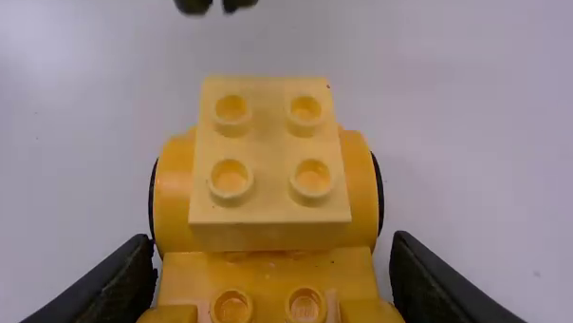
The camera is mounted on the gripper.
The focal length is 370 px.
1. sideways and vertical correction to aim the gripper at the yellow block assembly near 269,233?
0.001 metres left / 0.016 metres up.
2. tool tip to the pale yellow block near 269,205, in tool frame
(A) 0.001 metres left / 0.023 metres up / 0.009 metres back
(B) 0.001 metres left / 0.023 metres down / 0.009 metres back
(A) 0.001 metres left / 0.023 metres up / 0.009 metres back
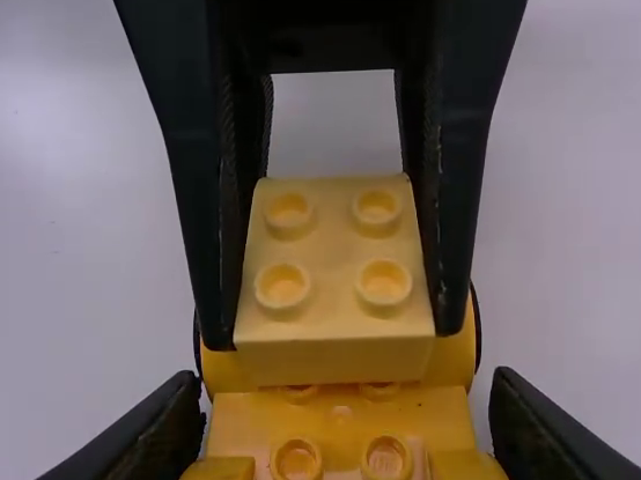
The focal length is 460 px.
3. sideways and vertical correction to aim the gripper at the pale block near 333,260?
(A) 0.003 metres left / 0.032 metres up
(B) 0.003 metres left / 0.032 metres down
(A) 0.003 metres left / 0.032 metres up
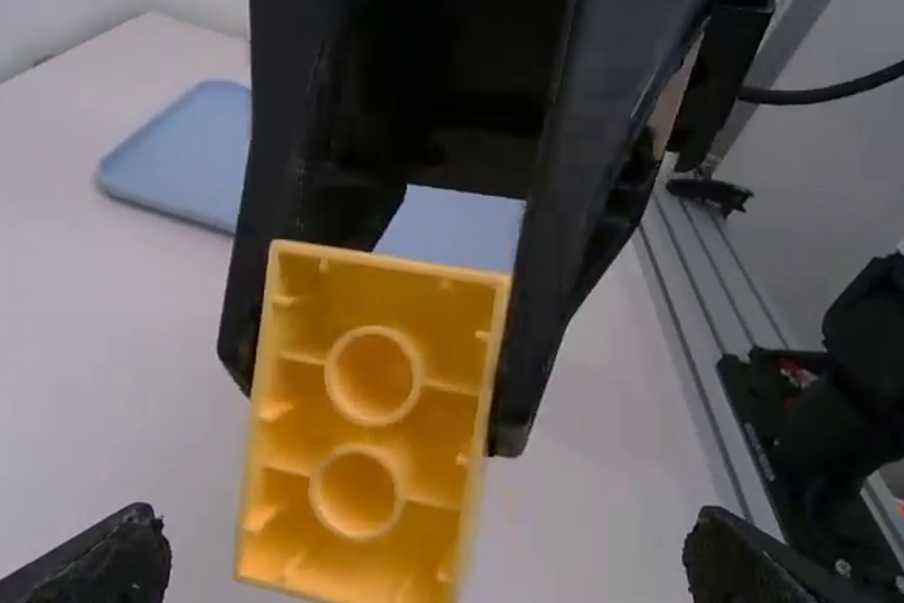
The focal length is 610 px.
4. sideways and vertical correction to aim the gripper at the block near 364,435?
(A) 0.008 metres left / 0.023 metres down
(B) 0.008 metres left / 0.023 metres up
(B) 0.008 metres left / 0.023 metres up
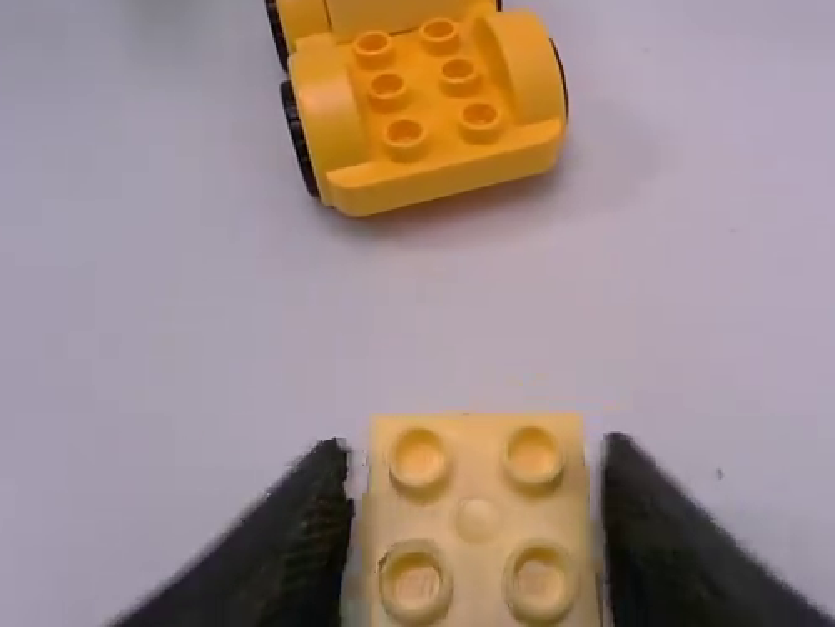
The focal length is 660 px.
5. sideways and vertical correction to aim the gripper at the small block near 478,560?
0.000 metres right / 0.006 metres down.
